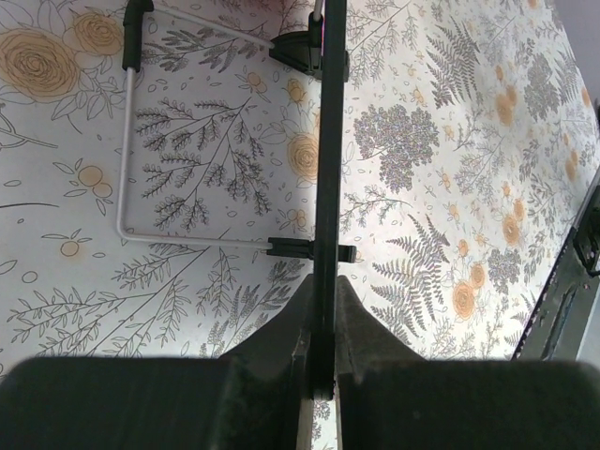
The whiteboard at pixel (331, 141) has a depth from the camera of 3.8 inches.
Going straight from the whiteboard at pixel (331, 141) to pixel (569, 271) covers 25.3 inches.
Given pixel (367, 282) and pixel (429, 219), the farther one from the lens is pixel (429, 219).
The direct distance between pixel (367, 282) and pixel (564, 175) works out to 19.5 inches.
